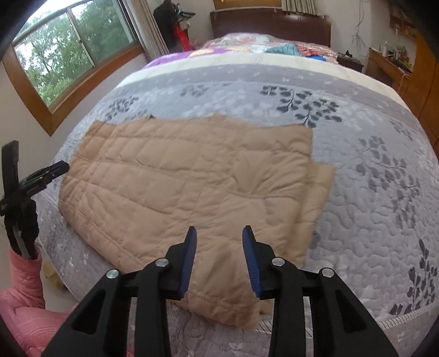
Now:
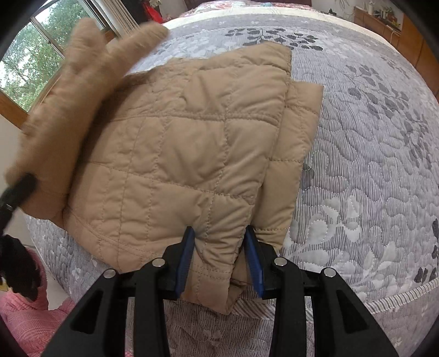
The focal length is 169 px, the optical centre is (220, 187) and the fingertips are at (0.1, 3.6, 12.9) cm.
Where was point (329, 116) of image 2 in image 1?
[338, 193]
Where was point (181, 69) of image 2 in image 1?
[226, 137]
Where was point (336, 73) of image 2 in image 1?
[349, 149]
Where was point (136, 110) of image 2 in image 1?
[192, 174]
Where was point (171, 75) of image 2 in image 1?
[218, 142]
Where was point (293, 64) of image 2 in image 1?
[316, 140]
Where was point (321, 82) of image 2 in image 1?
[337, 159]
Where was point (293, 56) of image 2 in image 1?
[317, 130]
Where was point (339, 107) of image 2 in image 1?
[346, 184]
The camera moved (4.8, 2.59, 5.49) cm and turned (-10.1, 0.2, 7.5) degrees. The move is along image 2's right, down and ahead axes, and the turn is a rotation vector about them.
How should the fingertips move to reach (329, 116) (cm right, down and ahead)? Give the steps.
In image 1: (338, 193)
Lens distortion: too large to triangulate
Estimated depth ~ 13.7 cm
Right of the camera ~ 11.3 cm
Down from the camera ~ -7.4 cm
From the fingertips = (right, down, depth) - fingertips = (11.3, -7.4, 13.7) - (0.1, 3.6, 12.9) = (11.2, -11.0, 0.8) cm
Would closing now pinch that exact spot? no
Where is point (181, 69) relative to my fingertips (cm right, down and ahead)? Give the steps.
In image 1: (226, 137)
Lens distortion: too large to triangulate
Estimated depth ~ 14.5 cm
Right of the camera ~ -4.2 cm
Down from the camera ~ -12.7 cm
From the fingertips = (right, down, depth) - fingertips = (-4.2, -12.7, 14.5) - (0.1, 3.6, 12.9) = (-4.3, -16.3, 1.6) cm
Would closing now pinch that exact spot? no
